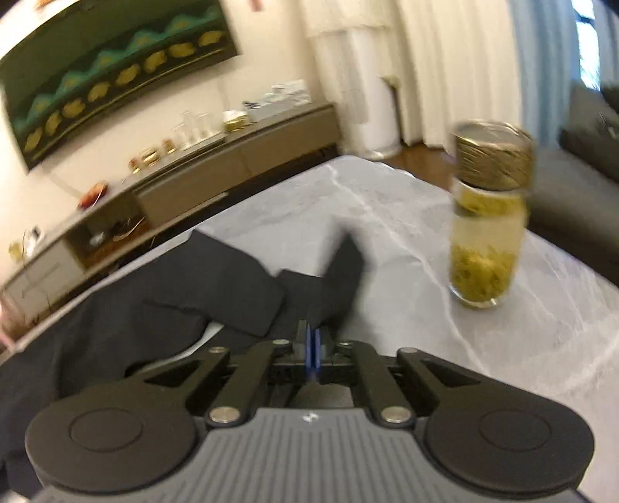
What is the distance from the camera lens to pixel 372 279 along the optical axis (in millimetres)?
291

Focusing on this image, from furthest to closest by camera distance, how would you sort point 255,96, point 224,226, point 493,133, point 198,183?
1. point 255,96
2. point 198,183
3. point 224,226
4. point 493,133

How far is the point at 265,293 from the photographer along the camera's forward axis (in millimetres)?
300

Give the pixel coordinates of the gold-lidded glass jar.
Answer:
[489,217]

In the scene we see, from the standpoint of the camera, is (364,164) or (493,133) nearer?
(493,133)

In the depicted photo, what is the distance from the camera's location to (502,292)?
0.21m

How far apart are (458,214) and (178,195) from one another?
140.7 cm

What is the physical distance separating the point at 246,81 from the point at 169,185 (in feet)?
2.77

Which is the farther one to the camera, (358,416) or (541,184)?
(541,184)

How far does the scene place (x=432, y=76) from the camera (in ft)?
4.31

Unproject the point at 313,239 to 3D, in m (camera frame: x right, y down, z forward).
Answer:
(0.005, -0.026, 0.372)

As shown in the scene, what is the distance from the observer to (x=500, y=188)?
15.0 cm

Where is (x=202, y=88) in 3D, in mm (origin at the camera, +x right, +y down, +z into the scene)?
(-649, -1035, 1426)

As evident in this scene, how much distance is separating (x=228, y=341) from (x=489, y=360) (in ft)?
0.74

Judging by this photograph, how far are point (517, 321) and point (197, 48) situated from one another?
180.9 cm

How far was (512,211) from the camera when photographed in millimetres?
160

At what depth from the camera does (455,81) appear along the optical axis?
118.5cm

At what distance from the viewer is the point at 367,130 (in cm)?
158.3
